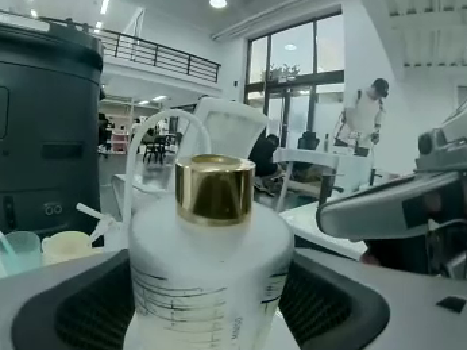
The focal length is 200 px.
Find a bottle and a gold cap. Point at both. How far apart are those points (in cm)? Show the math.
Bottle: at (209, 253), depth ≈ 7.5 cm
Gold cap: at (212, 184), depth ≈ 7.9 cm
Difference across the image ≈ 2.7 cm
Depth difference = 7.9 - 7.5 = 0.4 cm
Total distance = sqrt(difference across the image^2 + depth difference^2) = sqrt(2.7^2 + 0.4^2) = 2.7 cm
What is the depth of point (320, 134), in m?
4.761
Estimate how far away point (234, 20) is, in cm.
598.2
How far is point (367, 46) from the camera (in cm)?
345.3
